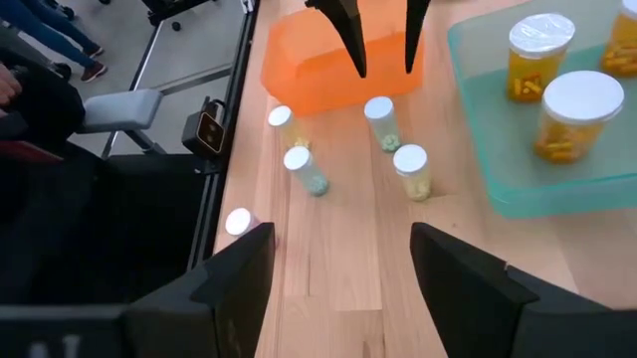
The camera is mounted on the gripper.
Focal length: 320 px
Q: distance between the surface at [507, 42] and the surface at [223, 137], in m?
About 0.345 metres apart.

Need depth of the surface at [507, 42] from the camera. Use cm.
It's about 31.8 centimetres away.

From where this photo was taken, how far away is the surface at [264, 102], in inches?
I'd say 18.1 inches.

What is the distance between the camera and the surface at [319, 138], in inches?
The camera is 15.3 inches from the surface at [319, 138].

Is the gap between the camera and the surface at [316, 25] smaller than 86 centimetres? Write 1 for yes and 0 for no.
1

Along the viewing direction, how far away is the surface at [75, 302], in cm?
Depth: 52.3 centimetres.

